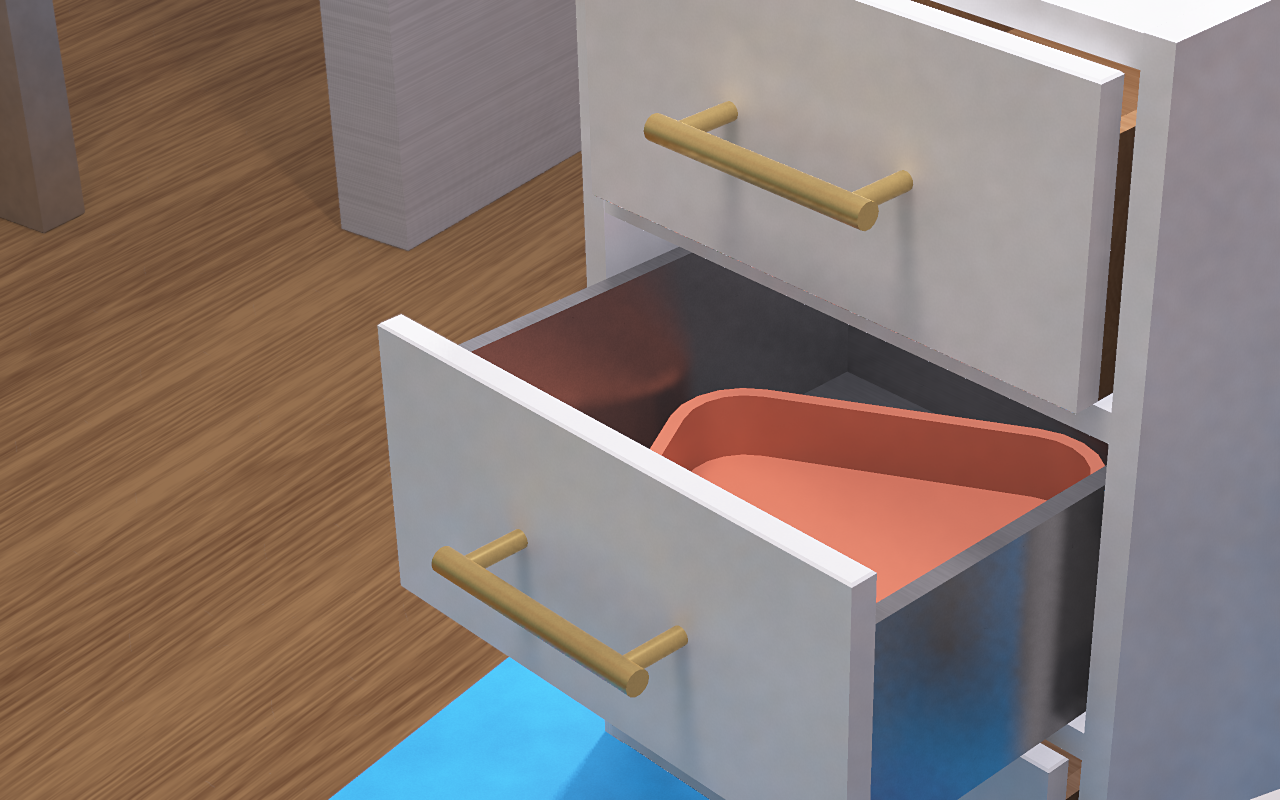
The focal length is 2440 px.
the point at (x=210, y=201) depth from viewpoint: 10 ft
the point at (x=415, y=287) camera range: 10 ft
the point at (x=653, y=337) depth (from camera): 3 ft
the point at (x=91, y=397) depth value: 9 ft
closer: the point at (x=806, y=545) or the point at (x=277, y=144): the point at (x=806, y=545)
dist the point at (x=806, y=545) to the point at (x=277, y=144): 9 ft
